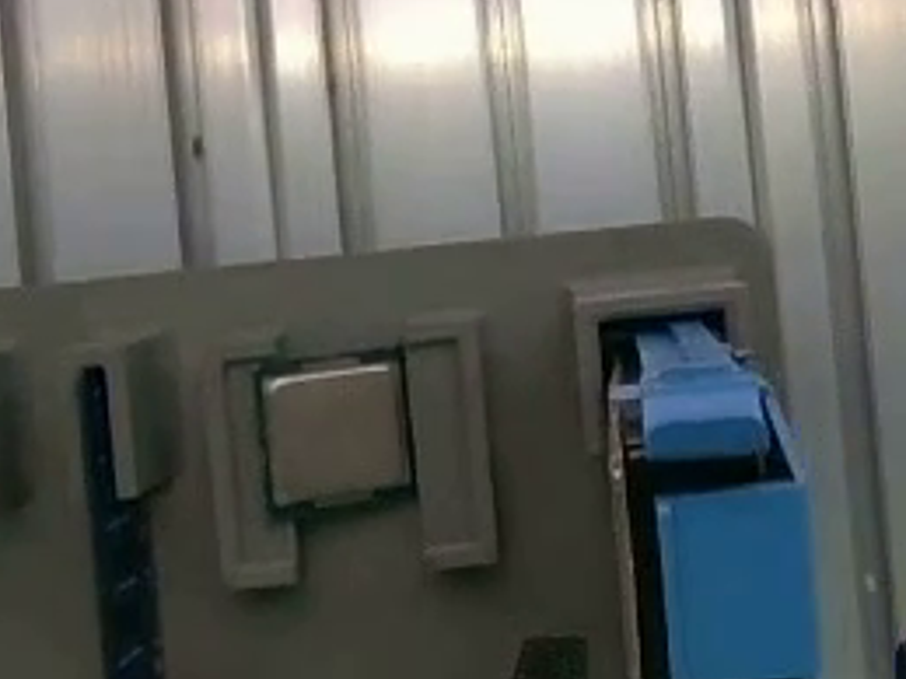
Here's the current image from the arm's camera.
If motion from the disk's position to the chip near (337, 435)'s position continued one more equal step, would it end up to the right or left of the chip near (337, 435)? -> left
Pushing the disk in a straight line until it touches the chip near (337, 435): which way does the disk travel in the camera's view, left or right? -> left
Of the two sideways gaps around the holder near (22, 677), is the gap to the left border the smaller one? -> yes
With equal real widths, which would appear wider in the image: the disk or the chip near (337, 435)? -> the disk
